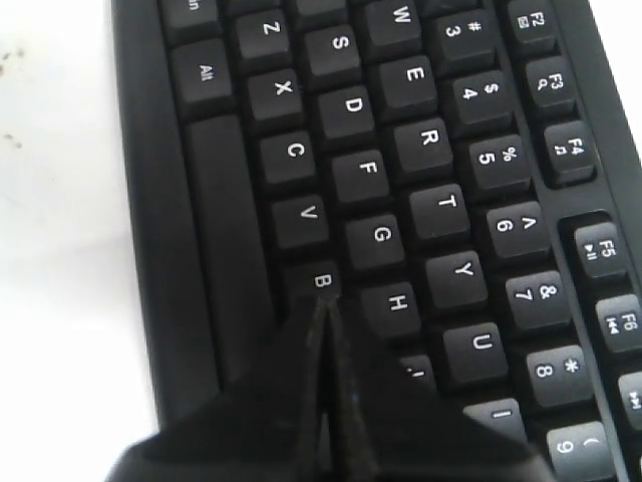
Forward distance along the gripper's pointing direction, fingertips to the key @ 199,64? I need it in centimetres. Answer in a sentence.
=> Projected onto the approach axis, the distance from the fingertips to the key @ 199,64 comes to 5.3 cm.
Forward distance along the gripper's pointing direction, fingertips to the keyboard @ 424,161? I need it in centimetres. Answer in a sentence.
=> Projected onto the approach axis, the distance from the fingertips to the keyboard @ 424,161 comes to 3.4 cm.
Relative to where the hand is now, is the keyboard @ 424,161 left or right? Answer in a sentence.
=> With the gripper as reference, the keyboard @ 424,161 sits to the right.
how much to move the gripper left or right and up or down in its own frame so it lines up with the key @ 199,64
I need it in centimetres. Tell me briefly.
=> Go 3.7 cm left and 6.6 cm up.
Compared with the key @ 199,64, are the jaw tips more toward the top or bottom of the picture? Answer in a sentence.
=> The jaw tips are nearer the bottom of the picture than the key @ 199,64.
